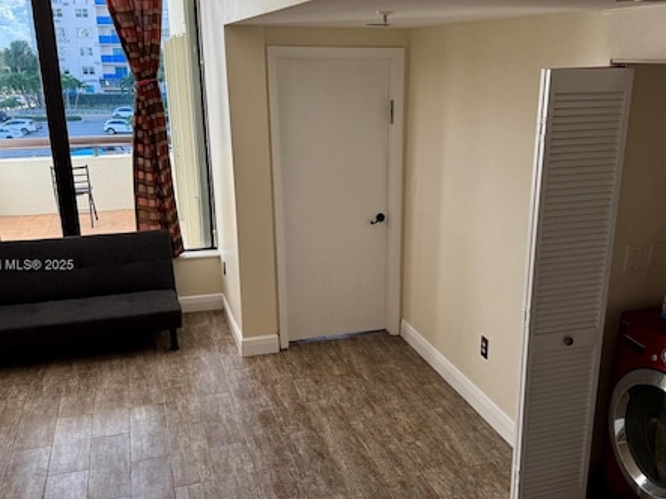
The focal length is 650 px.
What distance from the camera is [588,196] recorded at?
246cm

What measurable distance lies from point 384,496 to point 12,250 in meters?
3.15

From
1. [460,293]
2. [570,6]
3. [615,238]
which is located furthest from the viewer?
[460,293]

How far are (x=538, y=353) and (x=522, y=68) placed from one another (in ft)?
4.46

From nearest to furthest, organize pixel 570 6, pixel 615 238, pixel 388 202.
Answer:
1. pixel 570 6
2. pixel 615 238
3. pixel 388 202

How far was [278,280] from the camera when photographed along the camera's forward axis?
14.4 feet

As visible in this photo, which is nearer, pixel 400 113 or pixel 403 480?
pixel 403 480

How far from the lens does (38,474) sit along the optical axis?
322 centimetres

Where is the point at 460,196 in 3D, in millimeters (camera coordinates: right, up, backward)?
(736, 306, -3714)

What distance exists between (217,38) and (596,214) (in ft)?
8.66

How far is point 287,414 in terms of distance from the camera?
3.71 meters

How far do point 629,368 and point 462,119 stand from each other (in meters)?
1.66

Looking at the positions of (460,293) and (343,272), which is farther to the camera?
(343,272)

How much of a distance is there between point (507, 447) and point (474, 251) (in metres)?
1.06

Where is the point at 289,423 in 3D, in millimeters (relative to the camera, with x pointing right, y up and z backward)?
(-242, -970, -3618)

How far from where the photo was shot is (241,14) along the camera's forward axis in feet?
10.4

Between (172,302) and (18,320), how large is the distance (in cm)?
95

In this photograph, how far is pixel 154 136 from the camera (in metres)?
4.83

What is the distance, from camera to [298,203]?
436 centimetres

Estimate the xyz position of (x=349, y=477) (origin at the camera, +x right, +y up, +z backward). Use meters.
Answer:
(0.08, -1.11, -3.13)

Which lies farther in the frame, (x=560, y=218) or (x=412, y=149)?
(x=412, y=149)

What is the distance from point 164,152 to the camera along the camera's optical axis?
4886mm

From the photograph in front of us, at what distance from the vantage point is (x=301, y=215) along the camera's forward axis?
14.4 feet
